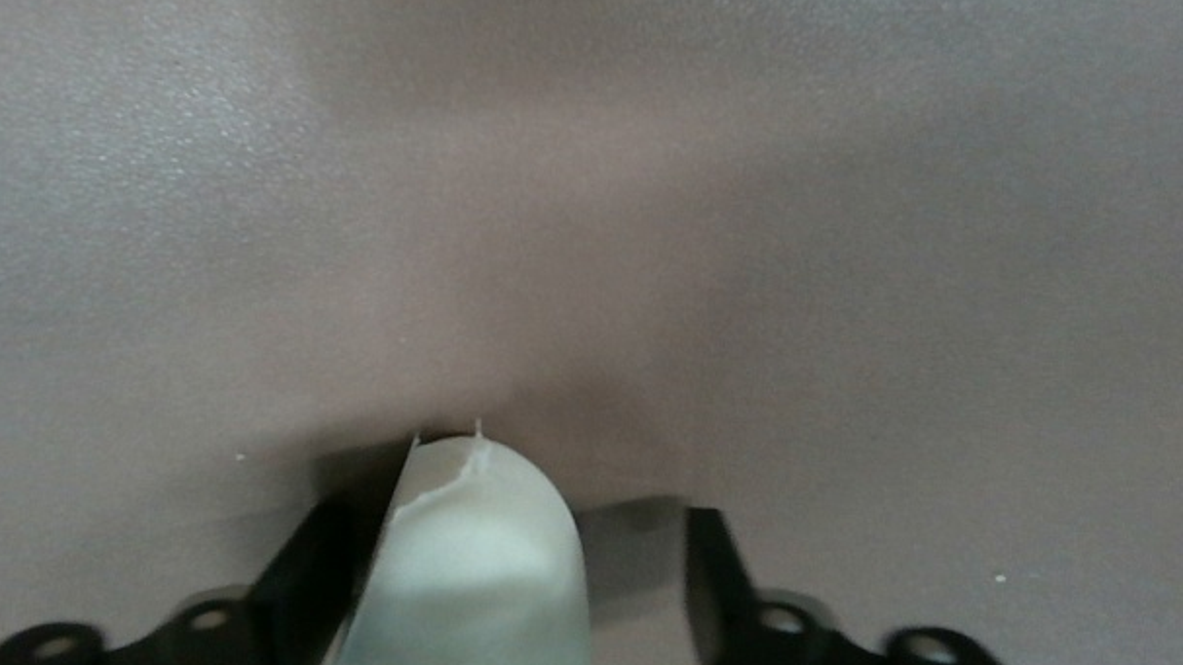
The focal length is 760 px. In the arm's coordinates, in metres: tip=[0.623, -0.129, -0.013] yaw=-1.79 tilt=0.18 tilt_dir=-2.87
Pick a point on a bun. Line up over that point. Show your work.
Bun: pixel (484, 605)
Spot straight below the gripper: (518, 567)
Error right in the picture ≈ -0.005 m
Error up in the picture ≈ 0.023 m (measured parallel to the ground, though from here the point appears below the landing spot)
Picture right, in the arm's axes = (cos(yaw), sin(yaw)) = (cos(-1.79), sin(-1.79)) = (-0.217, -0.976)
Picture up, in the arm's axes = (-sin(yaw), cos(yaw)) = (0.976, -0.217)
Move = error right × picture right + error up × picture up = -0.005 × (-0.217, -0.976) + 0.023 × (0.976, -0.217) = (0.024, 0.000) m
New position = tip + move = (0.623, -0.129) + (0.024, 0.000) = (0.647, -0.129) m
Length of the move = √(0.024² + 0.000²) = 0.024 m
Lined up before moving (within 0.02 m)? 0.024 ≥ 0.02, so no
